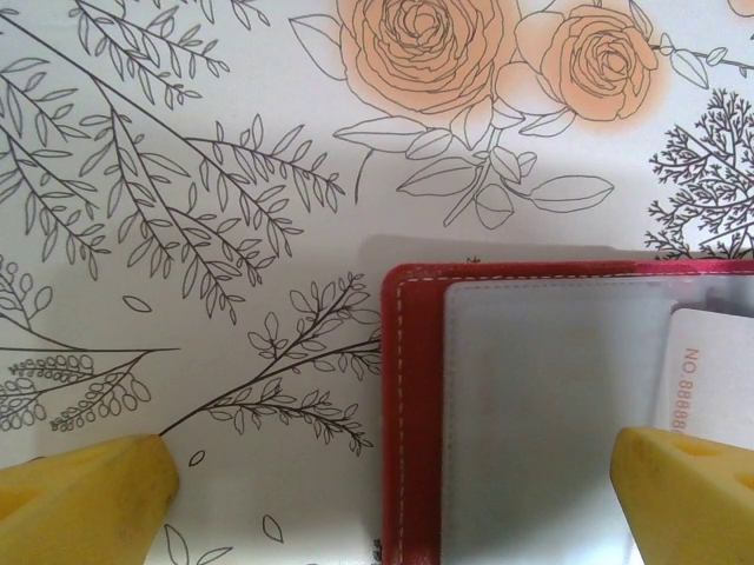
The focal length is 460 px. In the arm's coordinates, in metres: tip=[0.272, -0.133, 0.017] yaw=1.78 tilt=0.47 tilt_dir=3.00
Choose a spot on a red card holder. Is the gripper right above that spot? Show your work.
Red card holder: pixel (415, 288)
Going straight down, the gripper lands at: (386, 444)
Error right in the image ≈ 0.007 m
Error up in the image ≈ 0.033 m
Image right, in the arm's axes = (cos(yaw), sin(yaw)) = (cos(1.78), sin(1.78)) = (-0.208, 0.978)
Image up, in the arm's axes = (-sin(yaw), cos(yaw)) = (-0.978, -0.208)
Move = error right · image right + error up · image up = 0.007 · (-0.208, 0.978) + 0.033 · (-0.978, -0.208) = (-0.034, 0.000) m
Target = tip + move = (0.272, -0.133) + (-0.034, 0.000) = (0.238, -0.133) m
Distance to move = √((-0.034)² + 0.000²) = 0.034 m
Lined up (within 0.02 m)? 0.034 ≥ 0.02, so no
